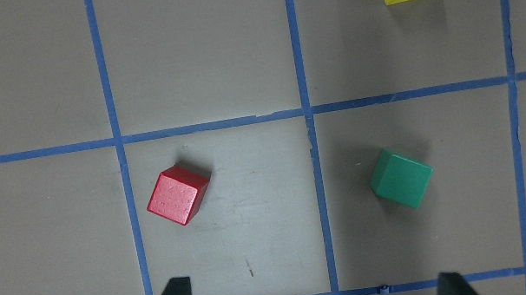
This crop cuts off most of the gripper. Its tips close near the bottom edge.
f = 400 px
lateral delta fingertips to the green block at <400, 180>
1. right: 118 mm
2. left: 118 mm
1. right: 118 mm
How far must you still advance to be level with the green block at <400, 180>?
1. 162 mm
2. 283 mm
2. 283 mm
